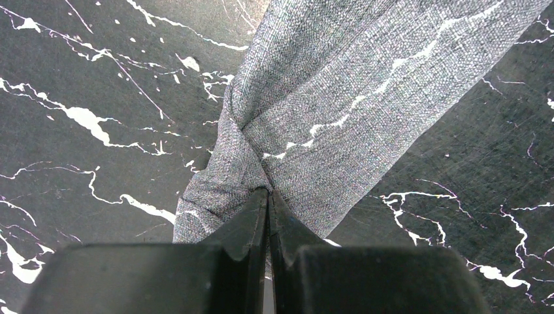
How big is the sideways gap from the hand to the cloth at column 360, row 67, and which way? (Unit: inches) Approximately 1.6 in to the right.
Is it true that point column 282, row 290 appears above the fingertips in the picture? No.
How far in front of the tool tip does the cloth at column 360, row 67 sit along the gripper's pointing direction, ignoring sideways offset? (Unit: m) Close to 0.026 m.
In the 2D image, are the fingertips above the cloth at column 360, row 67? No.
